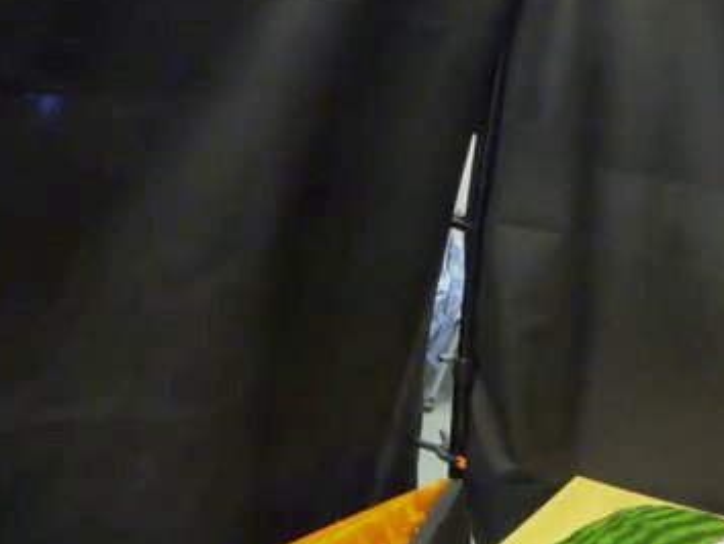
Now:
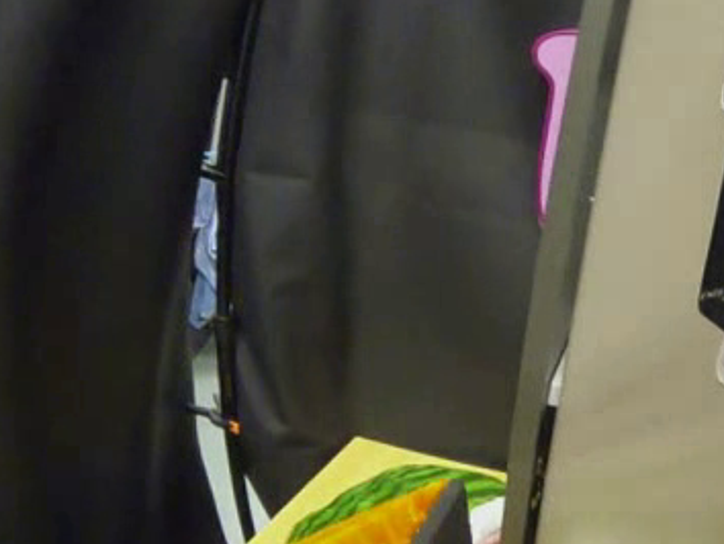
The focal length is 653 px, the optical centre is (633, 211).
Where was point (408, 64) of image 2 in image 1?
[654, 123]
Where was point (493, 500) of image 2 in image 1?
[722, 541]
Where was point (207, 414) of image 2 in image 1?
[434, 449]
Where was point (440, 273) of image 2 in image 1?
[682, 324]
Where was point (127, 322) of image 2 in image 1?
[373, 360]
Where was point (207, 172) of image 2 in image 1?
[456, 223]
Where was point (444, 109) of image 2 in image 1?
[691, 167]
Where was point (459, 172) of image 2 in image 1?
[705, 228]
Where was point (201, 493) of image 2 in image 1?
hidden
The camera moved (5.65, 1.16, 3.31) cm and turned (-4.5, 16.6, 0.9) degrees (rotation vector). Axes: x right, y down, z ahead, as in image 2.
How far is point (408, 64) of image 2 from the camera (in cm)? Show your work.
Same point in image 1: (654, 123)
Lens distortion: too large to triangulate
Depth by eye ≈ 66.3 cm
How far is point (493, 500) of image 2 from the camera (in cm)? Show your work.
Same point in image 1: (722, 541)
Lens distortion: too large to triangulate
Depth by eye ≈ 51.6 cm
